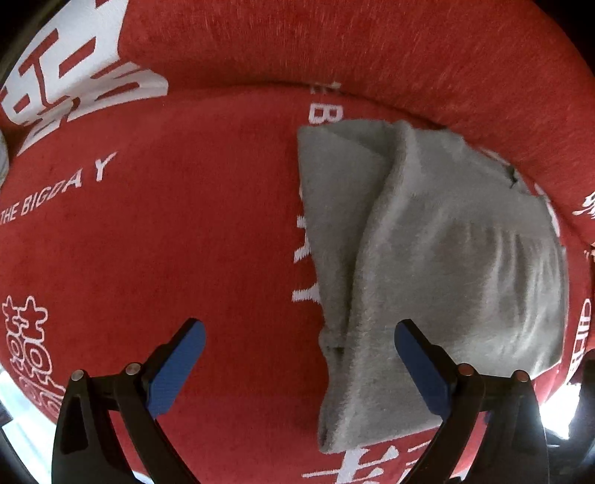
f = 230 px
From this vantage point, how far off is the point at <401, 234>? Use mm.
~157 millimetres
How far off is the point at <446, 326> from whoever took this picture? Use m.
~0.146 metres
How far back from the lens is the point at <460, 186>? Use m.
~0.167 metres
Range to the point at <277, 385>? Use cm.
~14.8 centimetres
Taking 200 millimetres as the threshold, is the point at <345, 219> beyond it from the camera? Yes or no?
no
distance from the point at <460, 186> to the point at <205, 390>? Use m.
~0.278 metres
